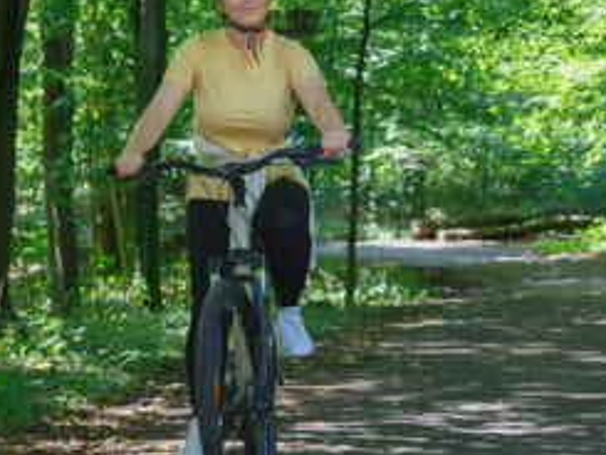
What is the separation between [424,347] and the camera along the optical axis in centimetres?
1259

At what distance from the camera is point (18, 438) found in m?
7.85

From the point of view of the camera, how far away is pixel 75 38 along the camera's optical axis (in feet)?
71.9

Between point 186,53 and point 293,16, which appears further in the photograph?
point 293,16

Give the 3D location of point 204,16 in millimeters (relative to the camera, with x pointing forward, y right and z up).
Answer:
(18467, -1303, 2819)

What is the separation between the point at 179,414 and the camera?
8.85m

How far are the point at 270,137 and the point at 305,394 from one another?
3.96 m

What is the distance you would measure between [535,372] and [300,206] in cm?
520

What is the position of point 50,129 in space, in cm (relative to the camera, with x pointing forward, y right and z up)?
(2117, -376, 147)

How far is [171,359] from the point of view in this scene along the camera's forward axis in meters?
11.1

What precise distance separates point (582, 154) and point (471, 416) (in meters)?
28.7

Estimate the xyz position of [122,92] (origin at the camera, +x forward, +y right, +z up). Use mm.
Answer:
(21060, -2694, 2034)

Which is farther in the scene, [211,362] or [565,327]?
[565,327]

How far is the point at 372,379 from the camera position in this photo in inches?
403

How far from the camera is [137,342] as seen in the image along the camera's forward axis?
1139cm

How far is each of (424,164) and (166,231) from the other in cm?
1095

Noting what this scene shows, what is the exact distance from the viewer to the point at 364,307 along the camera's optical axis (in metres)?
17.3

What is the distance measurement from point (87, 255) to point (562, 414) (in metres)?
19.2

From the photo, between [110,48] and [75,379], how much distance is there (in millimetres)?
9691

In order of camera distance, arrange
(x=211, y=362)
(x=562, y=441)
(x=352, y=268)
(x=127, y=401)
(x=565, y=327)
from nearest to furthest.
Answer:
(x=211, y=362) → (x=562, y=441) → (x=127, y=401) → (x=565, y=327) → (x=352, y=268)

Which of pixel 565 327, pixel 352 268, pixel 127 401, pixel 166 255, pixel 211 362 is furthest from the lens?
pixel 166 255

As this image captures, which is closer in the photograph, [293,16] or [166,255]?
[293,16]

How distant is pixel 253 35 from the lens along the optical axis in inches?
231
